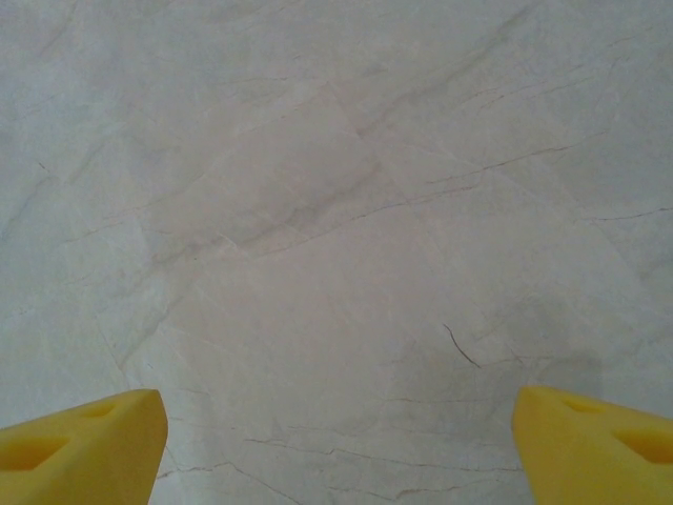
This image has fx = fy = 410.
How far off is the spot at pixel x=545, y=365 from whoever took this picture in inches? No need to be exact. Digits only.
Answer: 6
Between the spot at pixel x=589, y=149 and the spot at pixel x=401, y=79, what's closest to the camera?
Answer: spot at pixel x=589, y=149
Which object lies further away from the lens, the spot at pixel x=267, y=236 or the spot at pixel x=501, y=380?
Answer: spot at pixel x=267, y=236
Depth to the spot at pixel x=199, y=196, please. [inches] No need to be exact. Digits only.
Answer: 10
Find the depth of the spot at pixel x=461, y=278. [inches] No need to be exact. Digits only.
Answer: 7
